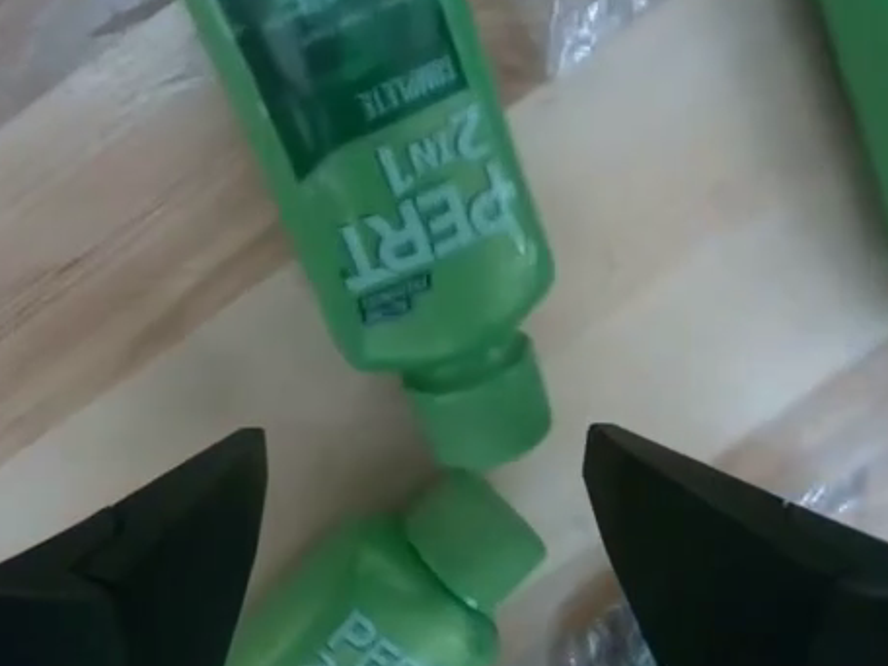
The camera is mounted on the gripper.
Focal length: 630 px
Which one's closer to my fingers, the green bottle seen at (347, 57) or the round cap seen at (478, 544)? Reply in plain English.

When the green bottle seen at (347, 57) and the round cap seen at (478, 544) are compared by distance to the fingertips, the closer is the round cap.

